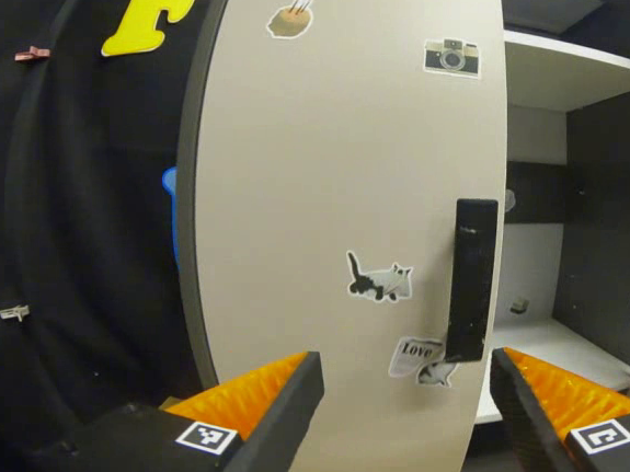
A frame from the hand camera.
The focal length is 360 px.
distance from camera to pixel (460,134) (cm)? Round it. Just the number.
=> 24
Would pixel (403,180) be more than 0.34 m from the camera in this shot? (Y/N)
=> N
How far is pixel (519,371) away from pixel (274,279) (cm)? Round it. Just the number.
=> 21
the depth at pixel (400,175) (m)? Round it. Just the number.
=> 0.26
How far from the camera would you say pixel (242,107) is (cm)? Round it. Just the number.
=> 26
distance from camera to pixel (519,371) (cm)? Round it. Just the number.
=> 11
